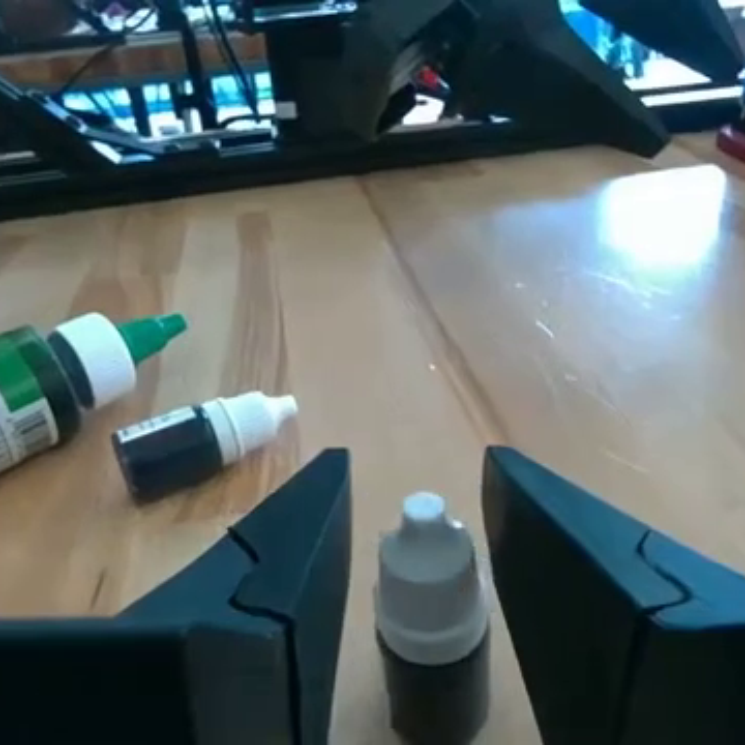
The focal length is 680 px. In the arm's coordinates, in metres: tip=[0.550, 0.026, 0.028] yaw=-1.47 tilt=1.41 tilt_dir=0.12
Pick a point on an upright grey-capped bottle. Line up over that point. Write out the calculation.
Upright grey-capped bottle: pixel (431, 603)
Spot straight below the gripper: (445, 651)
Offset right in the image ≈ -0.002 m
Offset up in the image ≈ -0.019 m (measured parallel to the ground, though from here the point appears above the landing spot)
Image right, in the arm's axes = (cos(yaw), sin(yaw)) = (cos(-1.47), sin(-1.47)) = (0.101, -0.995)
Image up, in the arm's axes = (-sin(yaw), cos(yaw)) = (0.995, 0.101)
Move = offset right × image right + offset up × image up = -0.002 × (0.101, -0.995) + (-0.019) × (0.995, 0.101) = (-0.019, 0.000) m
New position = tip + move = (0.550, 0.026) + (-0.019, 0.000) = (0.531, 0.026) m
Length of the move = √((-0.019)² + 0.000²) = 0.019 m
Lined up already (within 0.02 m)? 0.019 < 0.02, so yes
